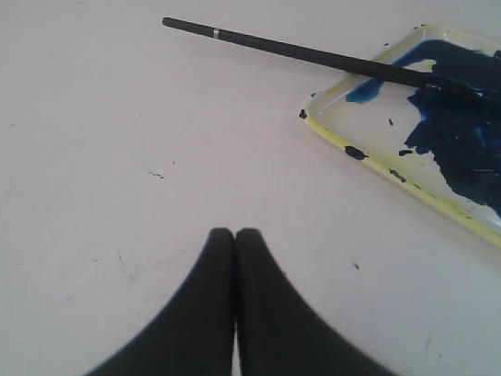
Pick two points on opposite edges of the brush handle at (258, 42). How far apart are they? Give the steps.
Real size ≈ 24.8 cm
Opposite edges: (162, 20), (433, 83)
Size in the image = √((433 − 162)² + (83 − 20)²) = 278 px
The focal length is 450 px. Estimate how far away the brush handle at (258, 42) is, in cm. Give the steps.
Depth = focal length × real size / size in the image = 450 × 24.8 / 278 = 40.1 cm
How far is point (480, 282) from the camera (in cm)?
24.4
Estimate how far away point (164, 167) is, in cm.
32.8
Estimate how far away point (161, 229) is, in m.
0.29
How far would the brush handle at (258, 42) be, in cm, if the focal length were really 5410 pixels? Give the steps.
Depth = focal length × real size / size in the image = 5410 × 24.8 / 278 = 482.6 cm
